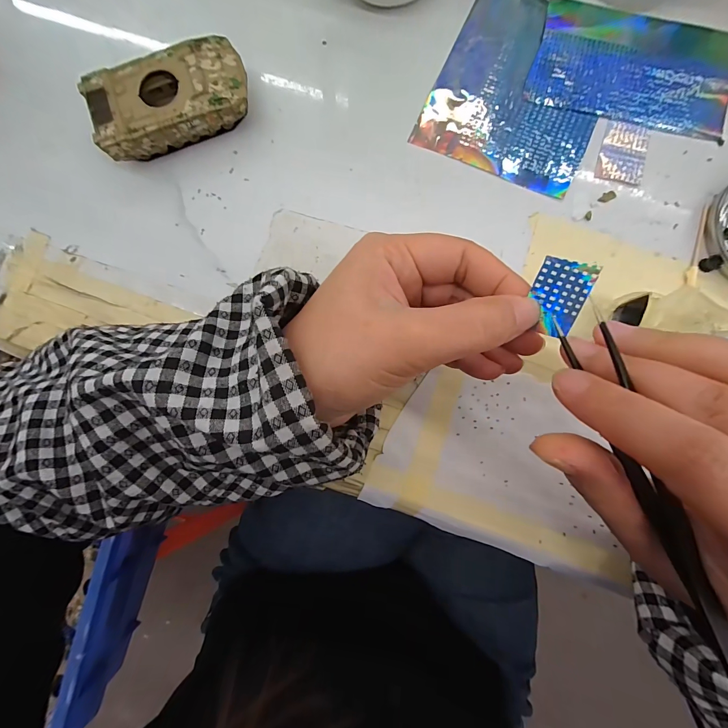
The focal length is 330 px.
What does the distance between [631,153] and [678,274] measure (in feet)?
0.27

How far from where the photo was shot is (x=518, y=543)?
19.8 centimetres

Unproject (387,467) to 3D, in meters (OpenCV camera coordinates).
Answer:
(0.014, 0.062, 0.200)

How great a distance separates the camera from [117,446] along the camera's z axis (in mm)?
142

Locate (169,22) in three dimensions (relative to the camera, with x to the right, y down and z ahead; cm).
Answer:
(-26.9, -47.2, 46.3)

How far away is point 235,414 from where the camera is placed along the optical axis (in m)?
0.12

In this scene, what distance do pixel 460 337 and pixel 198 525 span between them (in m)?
0.82

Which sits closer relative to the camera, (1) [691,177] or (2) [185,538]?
(1) [691,177]

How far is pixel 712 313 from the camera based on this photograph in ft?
0.56

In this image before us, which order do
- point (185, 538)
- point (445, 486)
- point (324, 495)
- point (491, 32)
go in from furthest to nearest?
point (185, 538)
point (324, 495)
point (491, 32)
point (445, 486)

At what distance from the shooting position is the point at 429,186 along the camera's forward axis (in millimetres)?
216

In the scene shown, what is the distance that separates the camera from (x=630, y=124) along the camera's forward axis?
21.4 centimetres

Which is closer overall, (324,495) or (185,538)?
(324,495)

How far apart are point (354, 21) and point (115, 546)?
528 millimetres

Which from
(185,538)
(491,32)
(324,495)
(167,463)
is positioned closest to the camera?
(167,463)

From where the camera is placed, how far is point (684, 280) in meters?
0.20

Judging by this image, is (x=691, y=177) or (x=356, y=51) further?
(x=356, y=51)

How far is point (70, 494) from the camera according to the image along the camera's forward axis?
0.510 feet

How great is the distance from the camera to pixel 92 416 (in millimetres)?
136

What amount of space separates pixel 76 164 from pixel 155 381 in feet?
0.80

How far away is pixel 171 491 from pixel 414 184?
0.22 meters

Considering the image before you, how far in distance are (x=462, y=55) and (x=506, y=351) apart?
0.21 metres

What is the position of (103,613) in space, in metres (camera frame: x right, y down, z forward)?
(-0.292, 0.280, 0.375)
